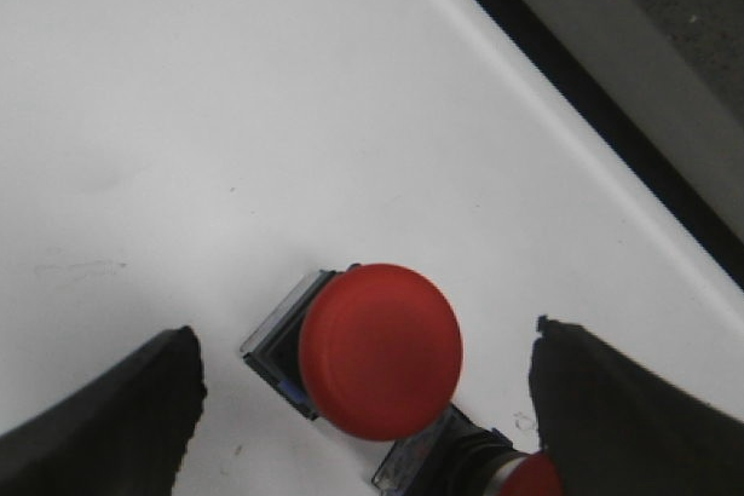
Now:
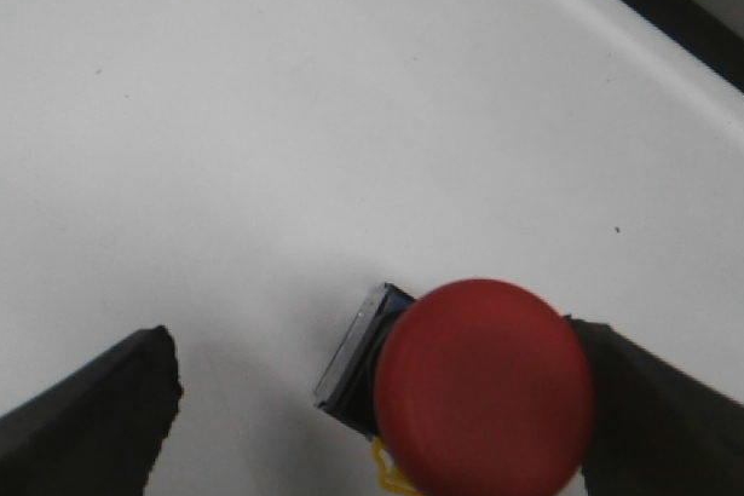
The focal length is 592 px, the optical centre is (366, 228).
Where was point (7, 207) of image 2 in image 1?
[146, 298]
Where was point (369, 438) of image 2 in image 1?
out of view
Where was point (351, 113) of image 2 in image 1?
[424, 245]
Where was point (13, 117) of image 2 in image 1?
[160, 220]
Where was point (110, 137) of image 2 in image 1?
[235, 245]
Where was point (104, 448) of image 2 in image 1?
on the gripper
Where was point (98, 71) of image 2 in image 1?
[232, 188]
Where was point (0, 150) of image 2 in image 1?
[146, 247]
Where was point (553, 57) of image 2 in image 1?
[581, 217]
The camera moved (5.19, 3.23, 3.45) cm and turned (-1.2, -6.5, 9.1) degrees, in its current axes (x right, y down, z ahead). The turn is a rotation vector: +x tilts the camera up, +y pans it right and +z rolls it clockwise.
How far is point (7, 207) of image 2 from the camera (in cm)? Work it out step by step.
In image 1: (146, 298)
Lens distortion: small
With the camera's turn undone = (146, 298) rotated by (1.2, 6.5, -9.1) degrees = (232, 311)
Disparity in x = 232 - 7 = 225 px
Pixels from centre = 232 - 366 = -134 px
Depth = (focal length * move right - pixels from centre * move ahead) / disparity = (592 * 5.19 - (-134) * 3.45) / 225 = (3072.48 - (-462.3)) / 225 = 3534.78 / 225 = 15.7 cm
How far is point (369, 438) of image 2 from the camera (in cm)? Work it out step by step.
In image 1: out of view, so can't triangulate
Depth by eye ≈ 13.8 cm
